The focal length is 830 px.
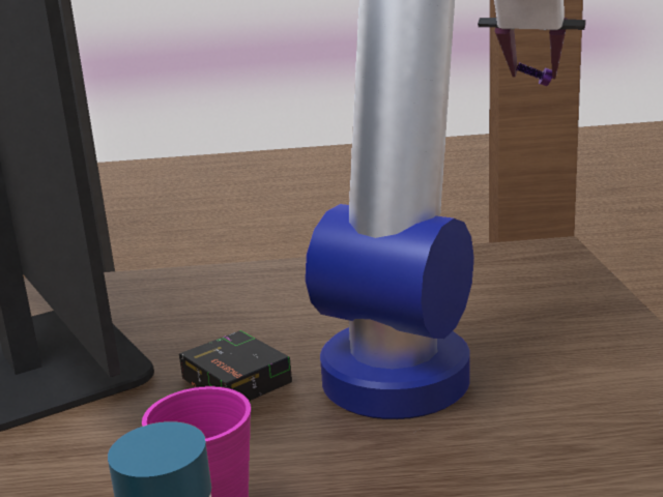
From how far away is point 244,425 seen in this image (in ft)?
1.758

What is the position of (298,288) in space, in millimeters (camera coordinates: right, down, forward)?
(-39, 47, 978)

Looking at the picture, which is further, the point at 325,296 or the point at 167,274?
the point at 167,274

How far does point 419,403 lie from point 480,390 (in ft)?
0.239

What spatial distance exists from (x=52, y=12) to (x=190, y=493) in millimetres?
348

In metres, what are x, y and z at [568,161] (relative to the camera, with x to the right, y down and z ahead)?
(0.481, -0.178, 1.682)

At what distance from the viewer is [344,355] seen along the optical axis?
73.2 centimetres

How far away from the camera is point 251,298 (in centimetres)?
95.7

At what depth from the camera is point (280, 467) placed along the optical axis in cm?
63.9

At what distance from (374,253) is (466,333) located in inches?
8.35

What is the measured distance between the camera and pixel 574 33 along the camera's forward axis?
159.7 cm

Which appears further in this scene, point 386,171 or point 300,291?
point 300,291

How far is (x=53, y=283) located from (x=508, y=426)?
0.386m

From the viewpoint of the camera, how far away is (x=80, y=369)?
0.795m

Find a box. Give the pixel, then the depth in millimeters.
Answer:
[236,366], 744 millimeters

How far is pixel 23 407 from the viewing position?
732 millimetres

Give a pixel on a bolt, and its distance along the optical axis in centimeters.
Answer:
(543,76), 94.2 centimeters

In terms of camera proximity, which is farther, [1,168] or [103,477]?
[1,168]

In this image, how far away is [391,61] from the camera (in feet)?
2.125
